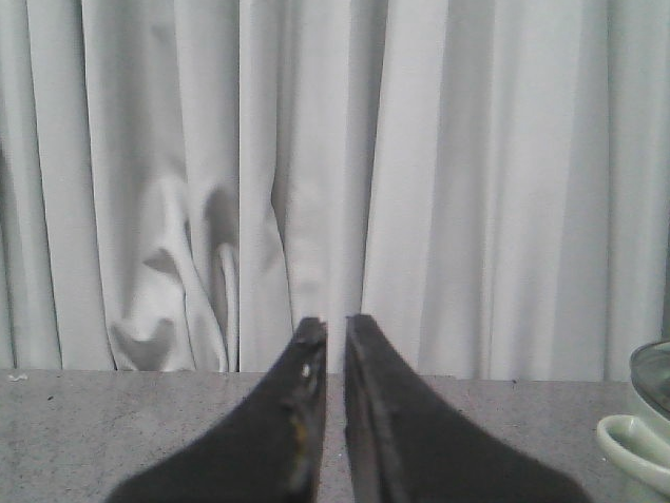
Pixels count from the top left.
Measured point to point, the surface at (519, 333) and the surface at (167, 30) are 600 mm apart.
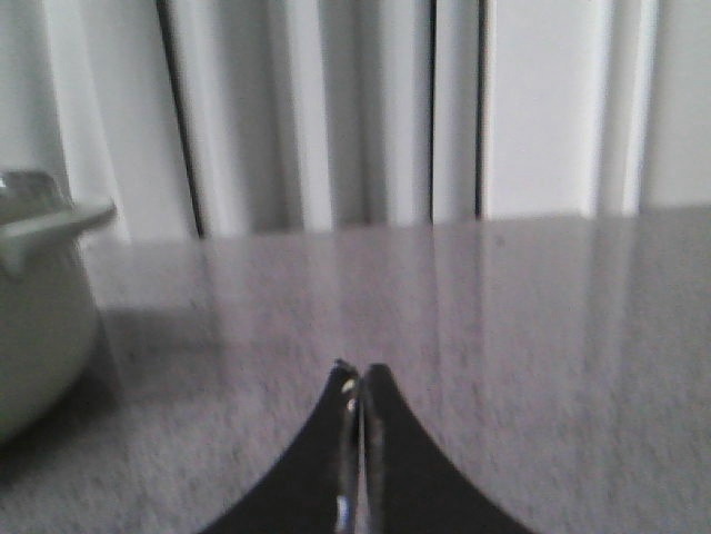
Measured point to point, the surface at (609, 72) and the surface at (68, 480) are 629 mm apart.
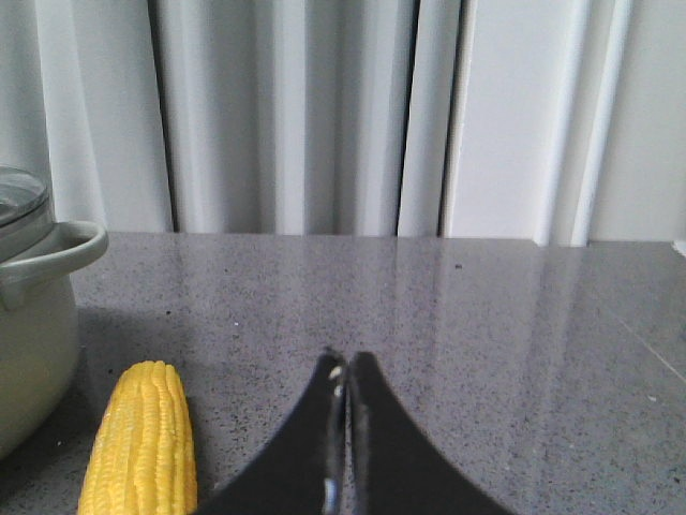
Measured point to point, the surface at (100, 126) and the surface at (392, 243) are 384 mm apart.
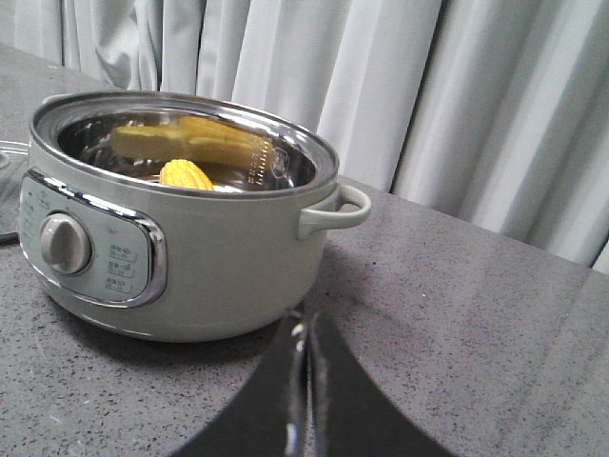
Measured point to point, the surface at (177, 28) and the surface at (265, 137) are 478 mm apart.
